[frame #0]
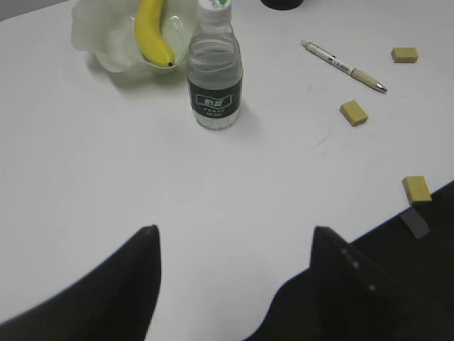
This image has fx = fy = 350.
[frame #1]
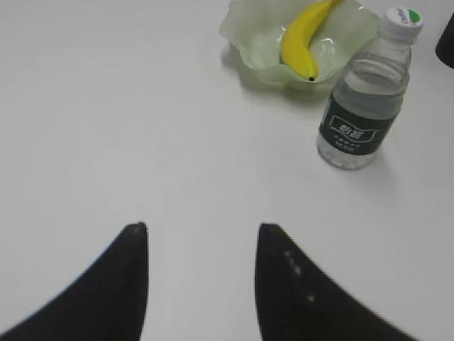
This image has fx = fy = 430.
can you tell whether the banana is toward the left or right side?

Right

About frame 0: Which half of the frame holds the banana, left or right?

Left

